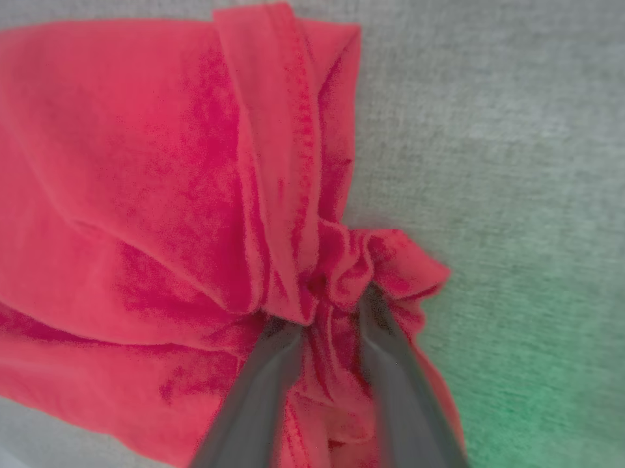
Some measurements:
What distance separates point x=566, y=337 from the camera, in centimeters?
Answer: 7.4 centimeters
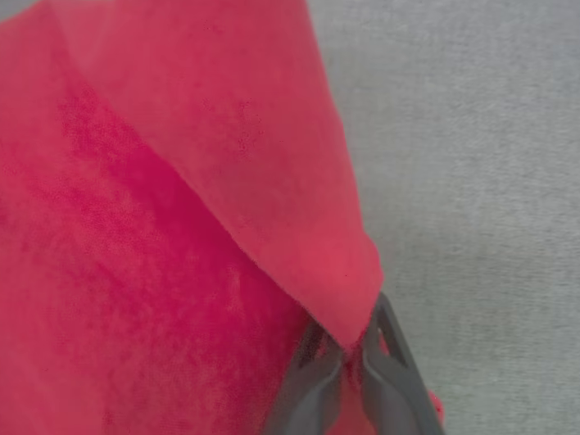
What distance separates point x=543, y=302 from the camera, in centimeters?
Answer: 17.1 centimeters
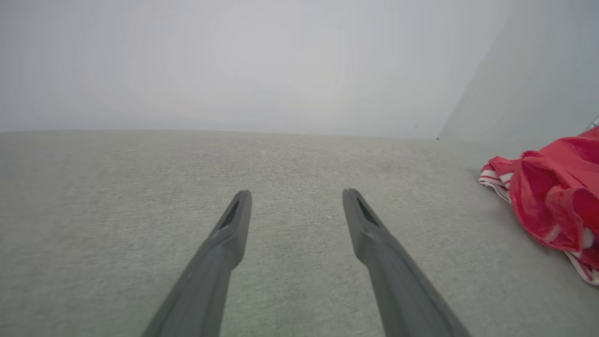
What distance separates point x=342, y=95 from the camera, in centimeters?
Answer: 51.9 centimeters
